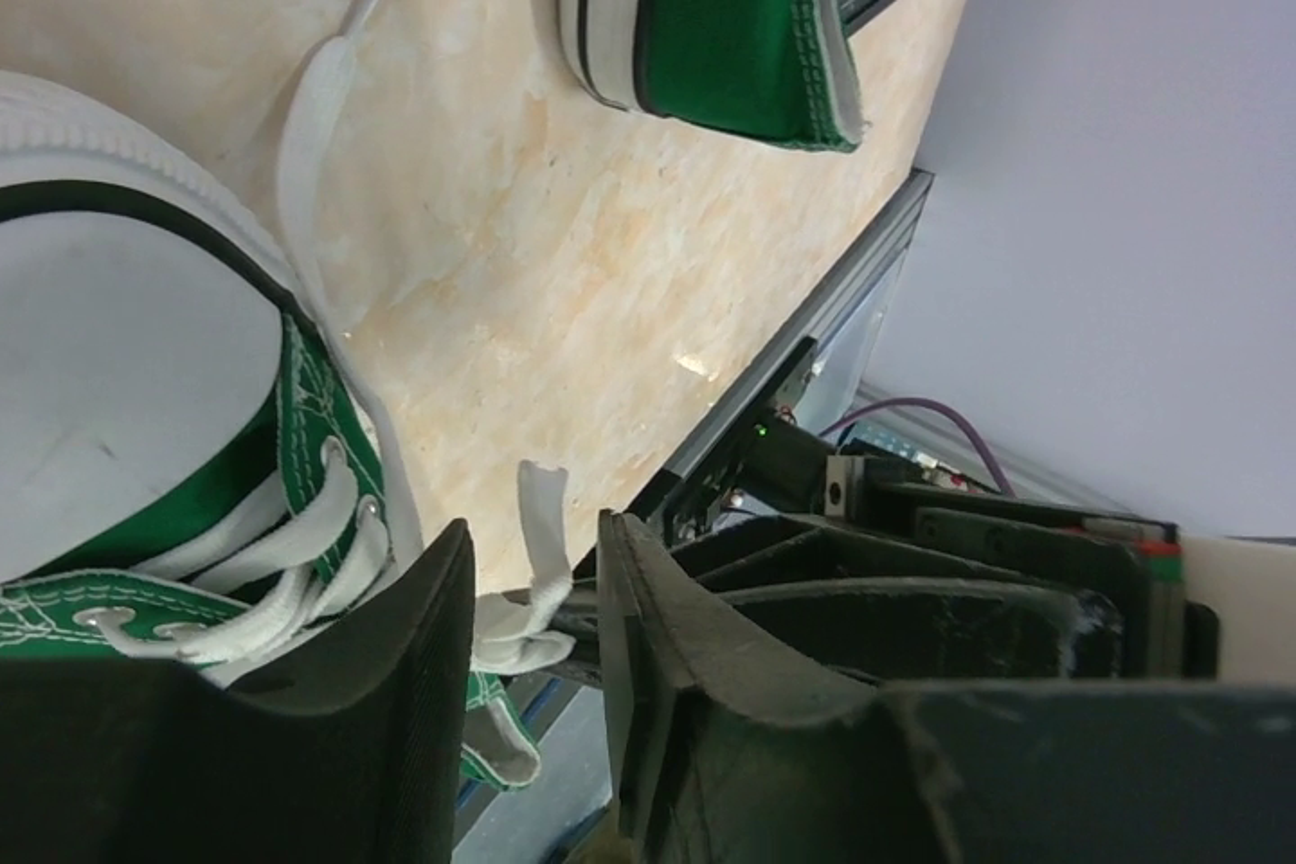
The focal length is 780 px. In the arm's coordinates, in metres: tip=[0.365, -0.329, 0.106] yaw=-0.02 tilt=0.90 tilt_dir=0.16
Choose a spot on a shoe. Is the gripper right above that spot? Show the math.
Shoe: at (737, 67)
Going straight down, the gripper lands at: (387, 435)
Error right in the picture ≈ 0.115 m
Error up in the picture ≈ 0.052 m
Picture right, in the arm's axes = (cos(yaw), sin(yaw)) = (cos(-0.02), sin(-0.02)) = (1.000, -0.020)
Picture up, in the arm's axes = (-sin(yaw), cos(yaw)) = (0.020, 1.000)
Move = error right * picture right + error up * picture up = 0.115 * (1.000, -0.020) + 0.052 * (0.020, 1.000) = (0.116, 0.050) m
New position = tip + move = (0.365, -0.329) + (0.116, 0.050) = (0.481, -0.279) m
Distance to move = sqrt(0.116^2 + 0.050^2) = 0.126 m
Lined up (within 0.02 m)? 0.126 >= 0.02, so no
